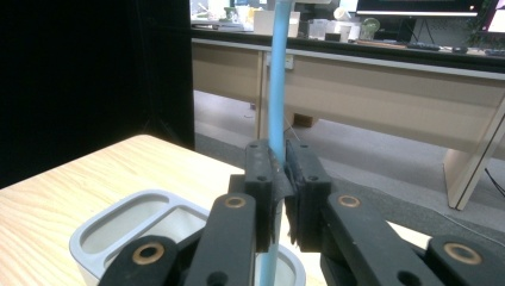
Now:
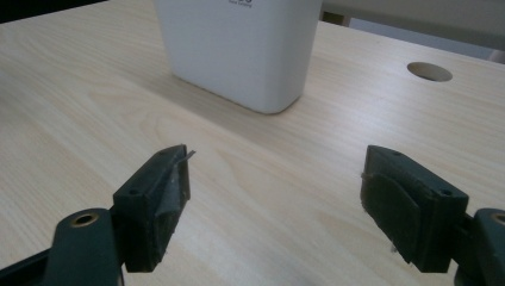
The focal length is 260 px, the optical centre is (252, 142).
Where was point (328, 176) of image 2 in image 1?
out of view
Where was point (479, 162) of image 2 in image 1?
out of view
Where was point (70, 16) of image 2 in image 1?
[15, 198]
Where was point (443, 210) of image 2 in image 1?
on the gripper
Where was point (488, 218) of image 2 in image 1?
on the gripper
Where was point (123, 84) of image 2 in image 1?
out of view
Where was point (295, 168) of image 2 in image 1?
out of view
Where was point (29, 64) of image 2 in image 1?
out of view
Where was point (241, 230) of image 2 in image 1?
out of view
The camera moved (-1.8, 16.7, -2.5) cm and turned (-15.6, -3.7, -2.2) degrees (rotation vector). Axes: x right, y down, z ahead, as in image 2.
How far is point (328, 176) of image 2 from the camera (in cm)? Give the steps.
Same point in image 1: out of view, so can't triangulate
Depth ≈ 18.4 cm
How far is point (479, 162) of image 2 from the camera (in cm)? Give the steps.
Same point in image 1: out of view, so can't triangulate
Depth ≈ 19.6 cm
